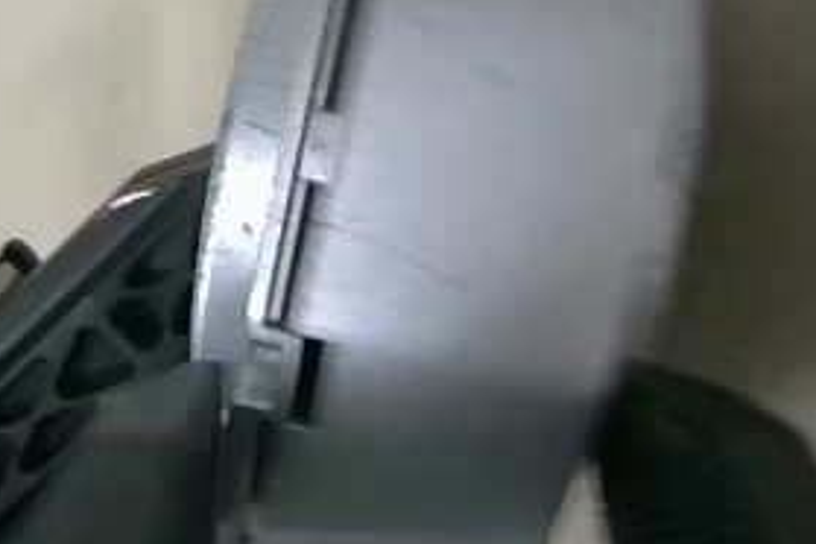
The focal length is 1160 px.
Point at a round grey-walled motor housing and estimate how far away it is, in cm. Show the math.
Position in the image: (451, 174)
Endpoints: (221, 137), (676, 234)
Size in the image = √((676 - 221)² + (234 - 137)²) = 465 px
Real size ≈ 3.4 cm
Distance = focal length · real size / size in the image = 1160 · 3.4 / 465 = 8.5 cm
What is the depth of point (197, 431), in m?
0.08
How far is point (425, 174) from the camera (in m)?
0.08
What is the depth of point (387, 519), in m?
0.09
